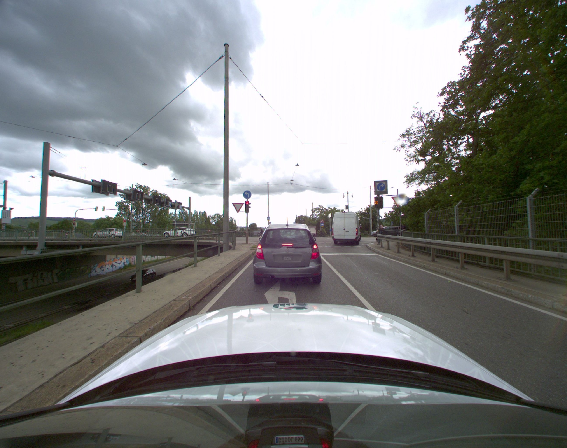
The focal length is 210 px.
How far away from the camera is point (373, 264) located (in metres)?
8.11

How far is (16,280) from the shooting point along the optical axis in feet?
86.3

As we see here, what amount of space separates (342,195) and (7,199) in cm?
5991

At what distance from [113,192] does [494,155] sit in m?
30.2

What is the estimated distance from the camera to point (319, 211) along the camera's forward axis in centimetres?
7251

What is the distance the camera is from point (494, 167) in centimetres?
905

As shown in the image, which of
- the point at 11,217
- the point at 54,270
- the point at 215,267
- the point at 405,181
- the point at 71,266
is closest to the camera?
the point at 215,267

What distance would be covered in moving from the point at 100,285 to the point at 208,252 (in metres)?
24.3

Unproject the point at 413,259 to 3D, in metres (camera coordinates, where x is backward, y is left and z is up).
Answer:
(-8.29, -4.92, -1.44)

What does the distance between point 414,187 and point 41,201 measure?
1256 inches

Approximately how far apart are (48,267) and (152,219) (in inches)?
1882

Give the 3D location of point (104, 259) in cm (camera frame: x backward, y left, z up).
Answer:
(-3932, 3385, -674)

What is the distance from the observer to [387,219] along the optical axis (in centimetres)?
5023

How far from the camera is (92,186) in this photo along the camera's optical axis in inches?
844

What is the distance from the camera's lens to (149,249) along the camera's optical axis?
1830cm

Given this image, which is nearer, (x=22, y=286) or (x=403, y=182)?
(x=403, y=182)

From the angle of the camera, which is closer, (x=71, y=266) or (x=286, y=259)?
(x=286, y=259)

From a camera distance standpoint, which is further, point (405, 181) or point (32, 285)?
point (32, 285)

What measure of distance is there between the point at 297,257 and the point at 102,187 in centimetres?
2548

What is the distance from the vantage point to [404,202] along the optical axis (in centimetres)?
1687

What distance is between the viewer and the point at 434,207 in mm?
14155

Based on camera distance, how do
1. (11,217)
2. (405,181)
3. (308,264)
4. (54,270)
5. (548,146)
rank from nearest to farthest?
(308,264)
(548,146)
(405,181)
(54,270)
(11,217)

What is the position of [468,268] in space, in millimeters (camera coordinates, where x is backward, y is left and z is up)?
(-6403, -5451, -1372)
